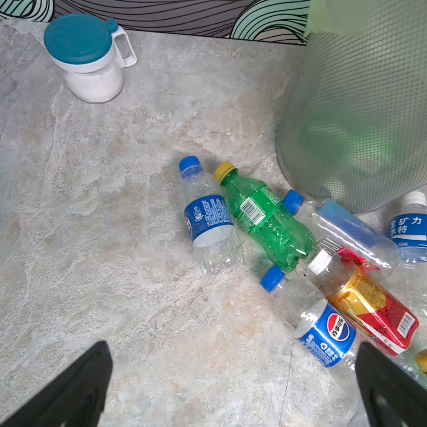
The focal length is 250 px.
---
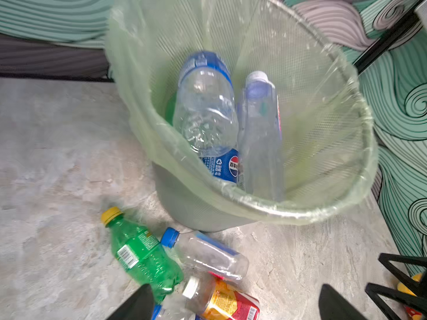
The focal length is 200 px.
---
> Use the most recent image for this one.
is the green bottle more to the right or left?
Left.
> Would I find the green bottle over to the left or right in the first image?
Right.
